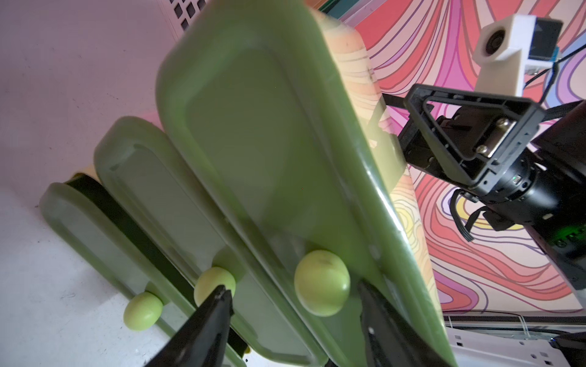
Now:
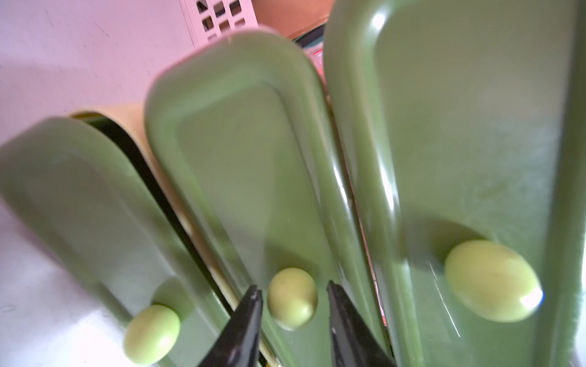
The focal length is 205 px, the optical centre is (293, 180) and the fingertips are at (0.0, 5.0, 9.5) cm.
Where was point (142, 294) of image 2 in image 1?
[139, 284]
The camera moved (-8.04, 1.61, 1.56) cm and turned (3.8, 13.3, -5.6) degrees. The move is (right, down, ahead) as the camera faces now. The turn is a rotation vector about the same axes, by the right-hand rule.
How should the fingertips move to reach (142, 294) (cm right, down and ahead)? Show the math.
Same point in image 1: (139, 284)
Lens distortion: small
Corrected for the turn = (139, 284) rotated by (-3.8, -13.3, 5.6) degrees = (23, 309)
Disparity in x = 23 - 142 = -119 px
Pixels from centre = 23 - 293 = -270 px
Depth = (focal length * move right - pixels from centre * move ahead) / disparity = (205 * (-8.04) - (-270) * 1.56) / (-119) = (-1648.2 - (-421.2)) / (-119) = -1227 / (-119) = 10.3 cm
Right of the camera ≈ -7.6 cm
Down from the camera ≈ 5.4 cm
From the fingertips = (right, down, depth) - fingertips = (-7.6, 5.4, 10.3) - (0.0, 5.0, 9.5) = (-7.6, 0.4, 0.8) cm
Would the fingertips close on that exact spot? no
